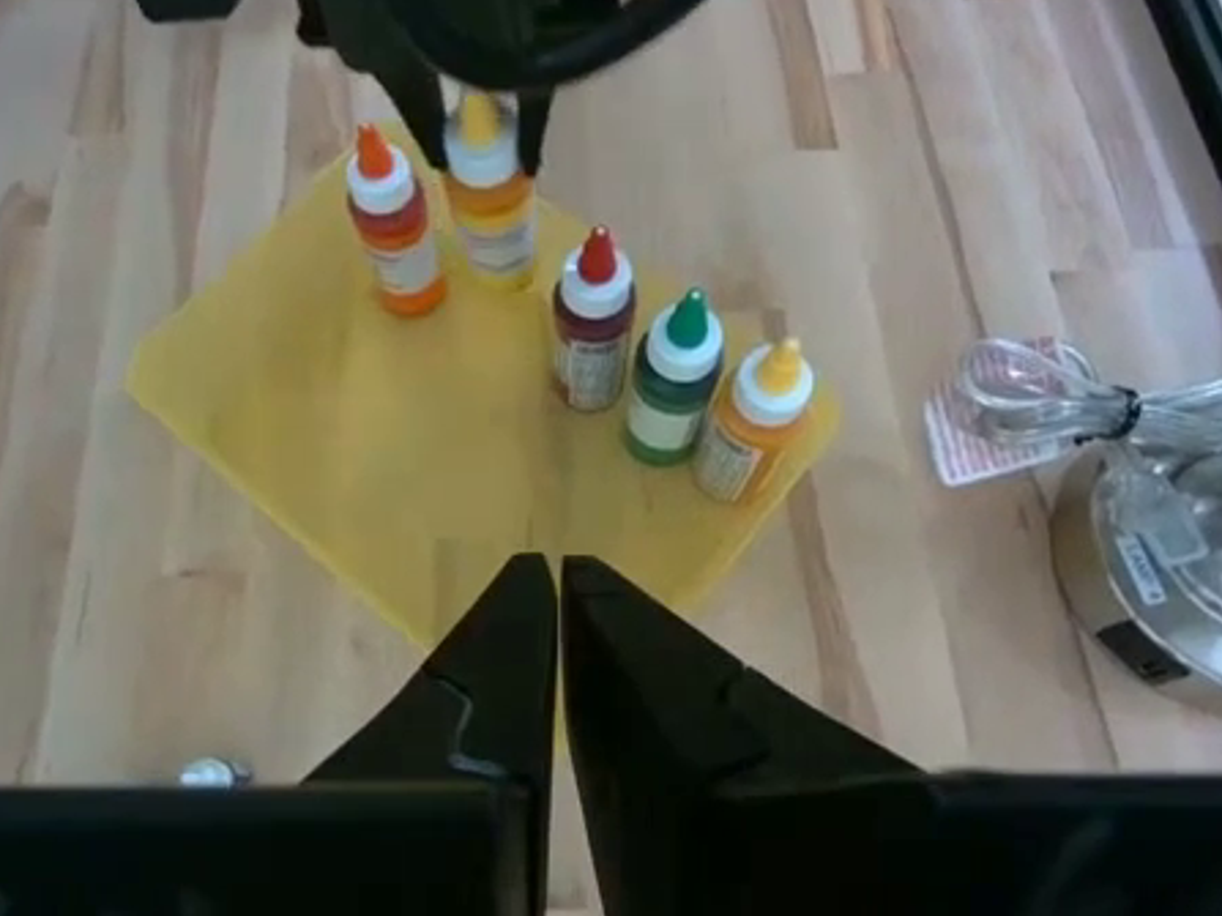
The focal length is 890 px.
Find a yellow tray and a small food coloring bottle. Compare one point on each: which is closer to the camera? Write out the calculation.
Yellow tray: pixel (389, 427), depth ≈ 43.6 cm
Small food coloring bottle: pixel (682, 351), depth ≈ 33.2 cm
Comparison: 33.2 < 43.6
Closer to the camera: small food coloring bottle
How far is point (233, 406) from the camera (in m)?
0.447
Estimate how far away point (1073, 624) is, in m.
0.375
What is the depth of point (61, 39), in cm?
55.6
